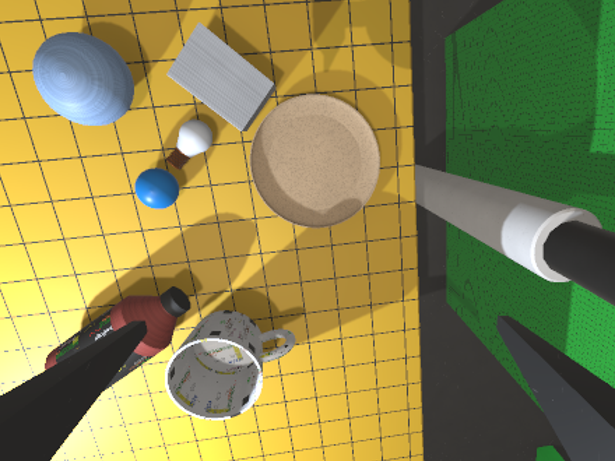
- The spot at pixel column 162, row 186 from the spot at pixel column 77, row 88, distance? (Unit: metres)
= 0.10
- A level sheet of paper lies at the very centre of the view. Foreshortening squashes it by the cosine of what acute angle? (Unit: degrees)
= 13
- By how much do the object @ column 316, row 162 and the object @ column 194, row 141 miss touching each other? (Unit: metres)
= 0.04
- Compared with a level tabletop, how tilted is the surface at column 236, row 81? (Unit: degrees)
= 0
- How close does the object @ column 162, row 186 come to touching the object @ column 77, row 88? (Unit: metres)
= 0.05
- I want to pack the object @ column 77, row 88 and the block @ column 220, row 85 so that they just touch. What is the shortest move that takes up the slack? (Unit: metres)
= 0.03
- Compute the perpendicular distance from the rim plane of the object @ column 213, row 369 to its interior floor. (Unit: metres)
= 0.07
